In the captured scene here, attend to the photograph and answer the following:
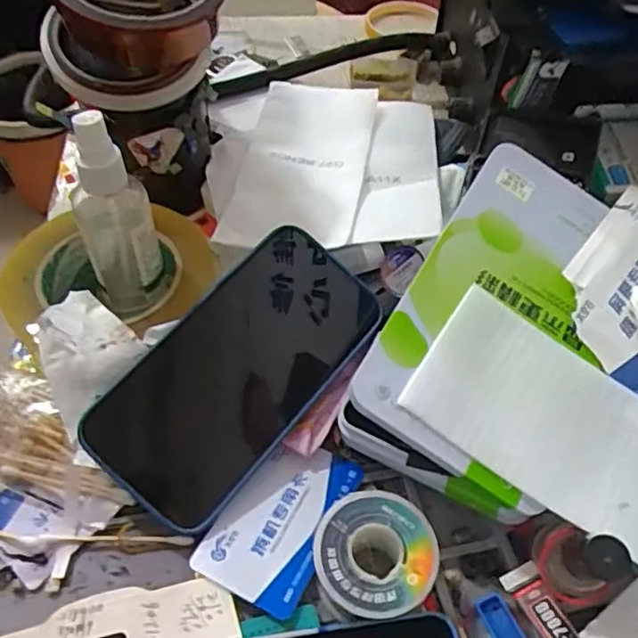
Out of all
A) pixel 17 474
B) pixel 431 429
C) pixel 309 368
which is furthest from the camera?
pixel 309 368

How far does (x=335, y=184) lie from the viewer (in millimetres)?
407

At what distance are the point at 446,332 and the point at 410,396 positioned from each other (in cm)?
4.0

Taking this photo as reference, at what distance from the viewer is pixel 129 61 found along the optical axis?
33.3cm

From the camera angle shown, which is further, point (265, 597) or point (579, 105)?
point (579, 105)

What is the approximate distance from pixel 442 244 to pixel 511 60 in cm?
16.5

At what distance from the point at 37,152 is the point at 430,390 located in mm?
1262

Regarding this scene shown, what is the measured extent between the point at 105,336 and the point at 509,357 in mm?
206

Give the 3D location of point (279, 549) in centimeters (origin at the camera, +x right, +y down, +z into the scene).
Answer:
(-1.9, 10.9, 28.9)

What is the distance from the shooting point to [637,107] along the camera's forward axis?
16.53 inches

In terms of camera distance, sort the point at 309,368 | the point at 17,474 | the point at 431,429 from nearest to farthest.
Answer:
the point at 431,429 → the point at 17,474 → the point at 309,368

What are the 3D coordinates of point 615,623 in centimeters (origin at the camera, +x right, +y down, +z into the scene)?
(12.8, 13.1, 26.3)

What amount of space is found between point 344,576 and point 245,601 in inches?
1.90

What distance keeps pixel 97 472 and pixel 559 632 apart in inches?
8.93

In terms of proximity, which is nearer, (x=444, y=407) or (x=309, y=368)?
(x=444, y=407)

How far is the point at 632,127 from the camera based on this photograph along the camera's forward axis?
0.43 metres

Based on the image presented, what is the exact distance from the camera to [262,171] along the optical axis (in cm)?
41.1

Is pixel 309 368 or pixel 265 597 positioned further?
pixel 309 368

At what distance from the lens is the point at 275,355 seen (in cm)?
37.6

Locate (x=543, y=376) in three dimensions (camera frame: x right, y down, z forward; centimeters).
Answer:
(11.0, 2.8, 29.7)

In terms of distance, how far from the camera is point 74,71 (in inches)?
13.15

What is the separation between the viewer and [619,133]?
43.0cm

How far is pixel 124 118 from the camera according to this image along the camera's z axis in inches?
14.60
